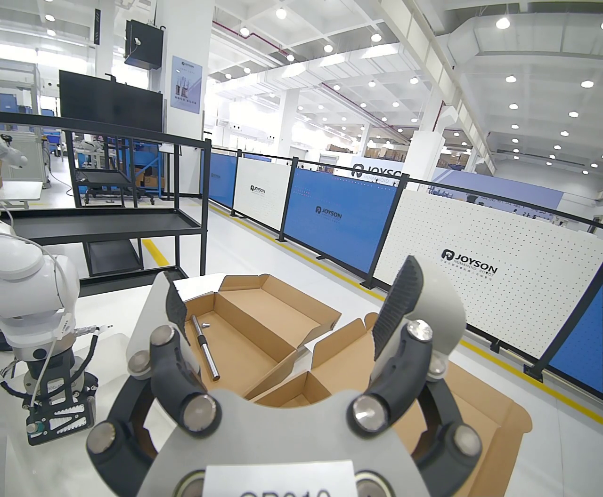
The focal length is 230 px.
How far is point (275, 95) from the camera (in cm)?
561.3
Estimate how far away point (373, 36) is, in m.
3.088
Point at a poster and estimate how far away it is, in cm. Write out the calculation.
Location: (187, 75)
Edges: (184, 110), (187, 61)
Span in the image = √((187 − 184)² + (110 − 61)²) = 49 px
Actual span ≈ 55.2 cm
Distance from the camera = focal length × actual span ÷ span in the image = 230 × 55.2 ÷ 49 = 259.1 cm
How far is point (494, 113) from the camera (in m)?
4.280
